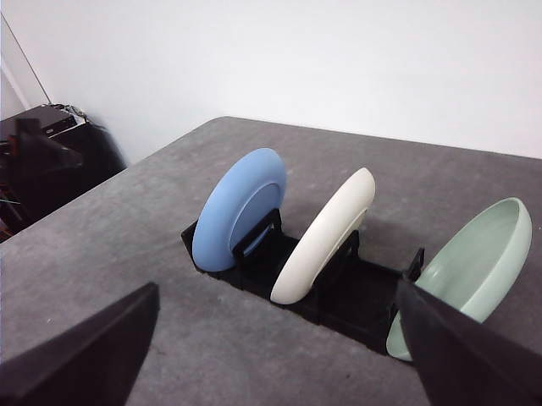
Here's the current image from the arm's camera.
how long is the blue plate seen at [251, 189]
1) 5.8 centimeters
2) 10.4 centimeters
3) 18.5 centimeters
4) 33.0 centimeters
3
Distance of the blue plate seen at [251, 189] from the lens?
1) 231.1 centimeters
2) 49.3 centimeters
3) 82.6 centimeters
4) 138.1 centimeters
2
